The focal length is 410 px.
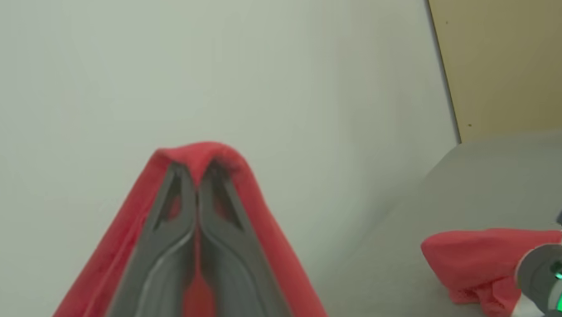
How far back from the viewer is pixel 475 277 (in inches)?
22.04

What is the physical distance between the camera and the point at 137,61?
698 mm

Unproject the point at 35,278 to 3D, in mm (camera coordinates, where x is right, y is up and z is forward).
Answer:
(-372, -186, 565)

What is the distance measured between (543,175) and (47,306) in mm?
973

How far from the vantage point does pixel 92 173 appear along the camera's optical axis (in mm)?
631

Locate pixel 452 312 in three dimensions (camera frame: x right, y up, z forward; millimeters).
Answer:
(229, -208, 599)

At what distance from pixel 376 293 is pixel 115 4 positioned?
0.657 metres

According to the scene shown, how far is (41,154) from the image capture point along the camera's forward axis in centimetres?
57.0

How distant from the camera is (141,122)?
69.7cm

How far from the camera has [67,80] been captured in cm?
59.7

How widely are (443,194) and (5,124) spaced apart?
2.904ft

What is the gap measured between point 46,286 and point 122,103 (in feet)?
1.071

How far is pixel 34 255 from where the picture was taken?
1.848 ft

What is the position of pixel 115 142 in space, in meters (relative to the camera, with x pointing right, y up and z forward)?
(-0.285, 0.028, 0.665)

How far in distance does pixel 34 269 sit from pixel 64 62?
1.077 ft

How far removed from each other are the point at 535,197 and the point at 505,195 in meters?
0.054

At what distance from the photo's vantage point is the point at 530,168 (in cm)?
97.5

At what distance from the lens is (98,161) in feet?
2.100
